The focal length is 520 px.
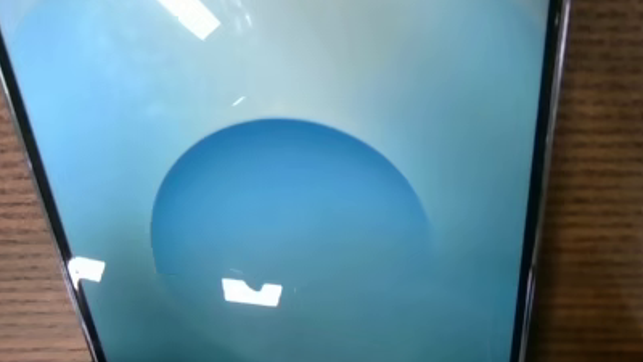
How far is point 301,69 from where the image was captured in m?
0.070

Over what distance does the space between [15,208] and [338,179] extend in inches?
2.18

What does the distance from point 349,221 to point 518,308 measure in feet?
0.104

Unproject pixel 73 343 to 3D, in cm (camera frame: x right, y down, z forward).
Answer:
(-4.6, 3.0, 10.2)

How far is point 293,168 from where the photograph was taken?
75 millimetres

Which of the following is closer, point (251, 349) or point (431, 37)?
point (431, 37)

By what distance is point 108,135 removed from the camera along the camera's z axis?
0.252 feet

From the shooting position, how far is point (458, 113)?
0.229ft

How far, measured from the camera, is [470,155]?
0.236 ft

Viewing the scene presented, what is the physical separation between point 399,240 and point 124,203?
41 millimetres

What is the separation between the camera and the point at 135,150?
0.253 ft

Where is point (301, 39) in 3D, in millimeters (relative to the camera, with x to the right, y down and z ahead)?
(-2, -18, 68)

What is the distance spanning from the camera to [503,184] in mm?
73

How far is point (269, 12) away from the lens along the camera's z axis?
0.068 metres

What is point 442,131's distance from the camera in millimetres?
71

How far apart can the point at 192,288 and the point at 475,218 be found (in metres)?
0.045

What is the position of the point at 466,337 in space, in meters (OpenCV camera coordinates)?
(0.024, 0.026, 0.083)

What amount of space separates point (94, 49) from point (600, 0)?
0.068 metres

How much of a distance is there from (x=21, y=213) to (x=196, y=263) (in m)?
0.032
